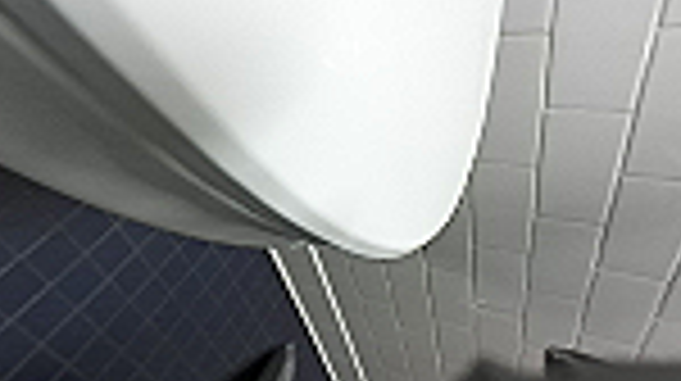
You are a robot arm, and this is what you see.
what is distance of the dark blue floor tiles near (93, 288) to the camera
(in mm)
534 mm
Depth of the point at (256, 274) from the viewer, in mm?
829 mm
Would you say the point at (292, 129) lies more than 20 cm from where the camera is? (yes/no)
no
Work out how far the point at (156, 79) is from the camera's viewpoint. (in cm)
7.8 cm
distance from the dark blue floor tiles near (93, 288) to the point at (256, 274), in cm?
33.6 cm
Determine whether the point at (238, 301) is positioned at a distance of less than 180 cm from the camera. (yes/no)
yes
